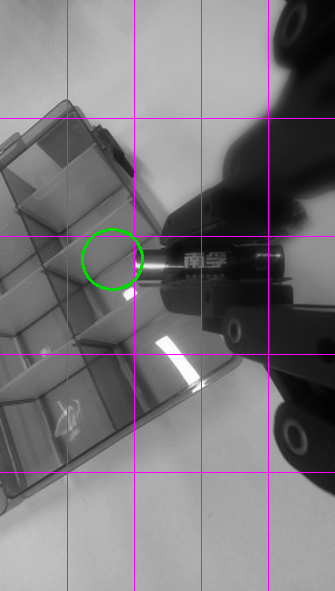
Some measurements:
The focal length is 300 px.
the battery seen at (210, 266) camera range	9.4 cm.
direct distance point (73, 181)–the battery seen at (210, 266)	13.7 cm.
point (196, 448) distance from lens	16.0 cm.
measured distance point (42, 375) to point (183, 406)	8.0 cm.
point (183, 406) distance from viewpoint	16.7 cm.
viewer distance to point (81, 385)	18.6 cm.
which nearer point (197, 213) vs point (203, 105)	Point (197, 213).
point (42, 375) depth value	16.8 cm.
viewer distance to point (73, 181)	19.1 cm.
